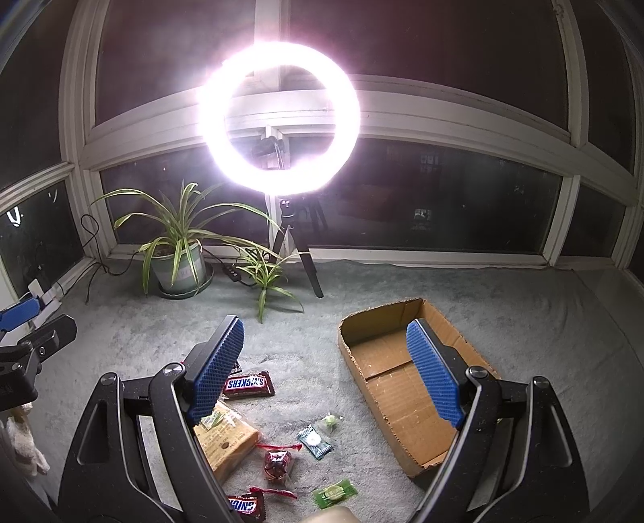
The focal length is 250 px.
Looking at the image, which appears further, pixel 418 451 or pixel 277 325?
pixel 277 325

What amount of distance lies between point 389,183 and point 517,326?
44.6cm

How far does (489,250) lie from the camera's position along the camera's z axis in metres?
0.63

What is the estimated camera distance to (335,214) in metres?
0.61

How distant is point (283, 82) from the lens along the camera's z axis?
42.3 cm

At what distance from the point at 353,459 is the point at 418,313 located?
0.905 ft

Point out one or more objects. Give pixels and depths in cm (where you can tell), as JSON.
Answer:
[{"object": "cardboard box", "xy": [406, 386], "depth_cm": 32.0}, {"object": "green packet", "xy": [335, 492]}]

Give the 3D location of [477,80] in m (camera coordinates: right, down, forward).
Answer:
(0.373, -0.418, 0.397)

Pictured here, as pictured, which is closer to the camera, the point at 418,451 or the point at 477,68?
the point at 418,451

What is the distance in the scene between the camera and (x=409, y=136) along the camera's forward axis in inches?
18.17

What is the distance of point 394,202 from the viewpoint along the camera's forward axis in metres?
0.59

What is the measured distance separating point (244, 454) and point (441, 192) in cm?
66.0

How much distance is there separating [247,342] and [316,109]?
455mm

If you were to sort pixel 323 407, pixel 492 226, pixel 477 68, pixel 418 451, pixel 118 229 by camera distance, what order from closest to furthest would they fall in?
pixel 418 451 < pixel 323 407 < pixel 477 68 < pixel 492 226 < pixel 118 229

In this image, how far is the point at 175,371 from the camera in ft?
0.23

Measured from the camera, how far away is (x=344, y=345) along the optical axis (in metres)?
0.33

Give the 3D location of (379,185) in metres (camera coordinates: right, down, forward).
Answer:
(0.136, -0.165, 0.568)

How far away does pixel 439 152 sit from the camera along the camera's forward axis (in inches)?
20.10
